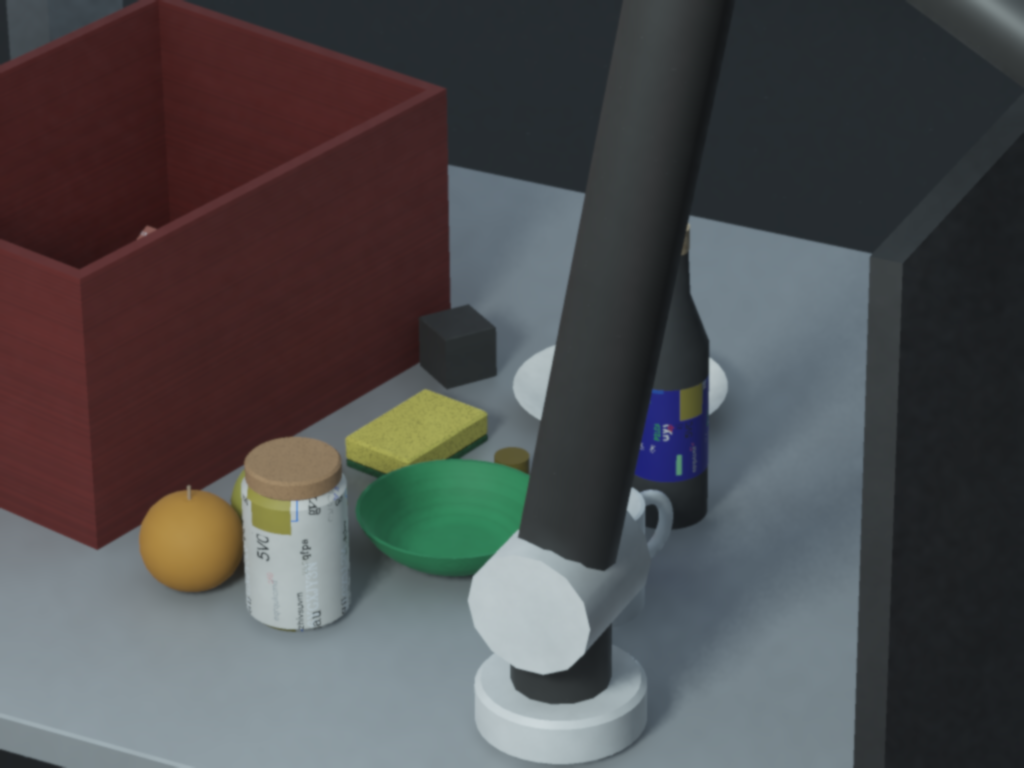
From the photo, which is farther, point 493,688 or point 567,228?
point 567,228

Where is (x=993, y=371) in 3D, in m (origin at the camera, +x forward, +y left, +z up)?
(2.633, -0.292, 0.008)

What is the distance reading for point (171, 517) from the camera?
9.977 feet

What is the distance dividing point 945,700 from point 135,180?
1.053 meters

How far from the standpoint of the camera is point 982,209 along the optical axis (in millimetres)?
2548

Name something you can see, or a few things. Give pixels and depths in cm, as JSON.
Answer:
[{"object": "bowl", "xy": [443, 513], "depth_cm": 315.4}, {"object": "jar", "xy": [295, 534], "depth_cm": 298.2}]

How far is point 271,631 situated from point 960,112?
7.758 ft

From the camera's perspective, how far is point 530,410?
326.1 cm

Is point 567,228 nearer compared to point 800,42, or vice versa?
point 567,228

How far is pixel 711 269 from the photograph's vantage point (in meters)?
3.507

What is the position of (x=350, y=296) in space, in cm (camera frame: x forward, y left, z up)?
(327.6, 12.2, 6.6)

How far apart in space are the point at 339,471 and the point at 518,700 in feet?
0.729

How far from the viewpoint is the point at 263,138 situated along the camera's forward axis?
343.1 cm

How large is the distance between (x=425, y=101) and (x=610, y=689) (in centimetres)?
58.3

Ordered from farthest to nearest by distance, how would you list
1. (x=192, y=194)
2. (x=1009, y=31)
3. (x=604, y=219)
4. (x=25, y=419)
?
(x=192, y=194) > (x=25, y=419) > (x=604, y=219) > (x=1009, y=31)

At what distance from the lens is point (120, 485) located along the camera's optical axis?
312.6cm

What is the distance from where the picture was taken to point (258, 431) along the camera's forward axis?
3.236 metres

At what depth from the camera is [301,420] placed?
3.274 metres
